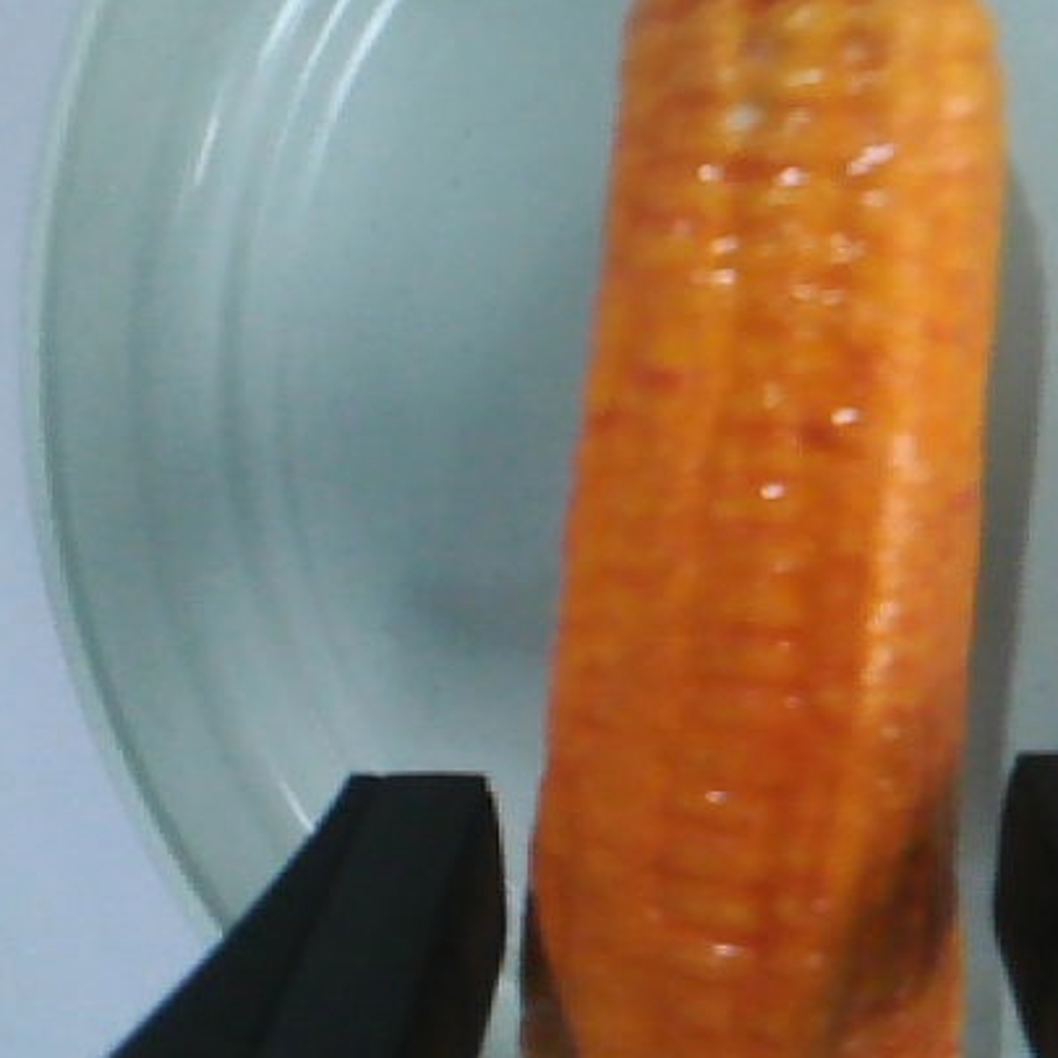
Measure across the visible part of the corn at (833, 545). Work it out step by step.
Real size ≈ 4.0 cm
Endpoints: (564, 531), (979, 553)
Size in the image = √((979 - 564)² + (553 - 531)²) = 416 px
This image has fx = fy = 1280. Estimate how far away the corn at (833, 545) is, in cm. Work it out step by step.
Depth = focal length × real size / size in the image = 1280 × 4.0 / 416 = 12.3 cm
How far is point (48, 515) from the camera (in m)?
0.160
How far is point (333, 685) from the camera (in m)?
0.170
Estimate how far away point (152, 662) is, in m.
0.163
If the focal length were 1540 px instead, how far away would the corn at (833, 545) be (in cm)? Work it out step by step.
Depth = focal length × real size / size in the image = 1540 × 4.0 / 416 = 14.8 cm
